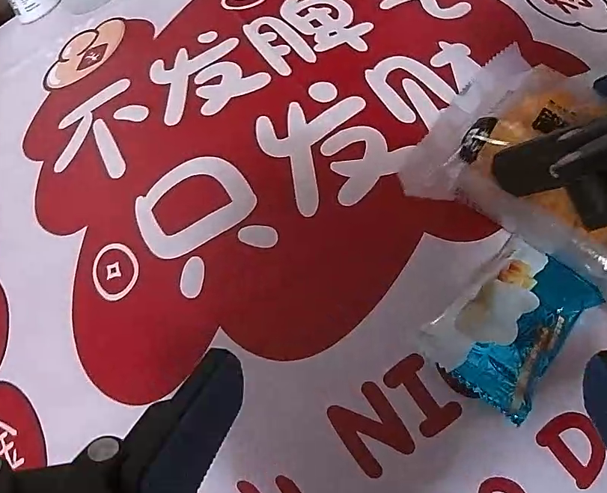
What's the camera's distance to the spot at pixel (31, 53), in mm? 324
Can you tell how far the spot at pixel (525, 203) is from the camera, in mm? 159
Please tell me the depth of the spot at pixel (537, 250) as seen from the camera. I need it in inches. 6.6
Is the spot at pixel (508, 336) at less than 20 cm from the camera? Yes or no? Yes.
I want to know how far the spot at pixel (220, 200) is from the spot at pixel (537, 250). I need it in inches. 5.8
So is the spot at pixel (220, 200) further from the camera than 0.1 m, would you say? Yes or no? Yes.
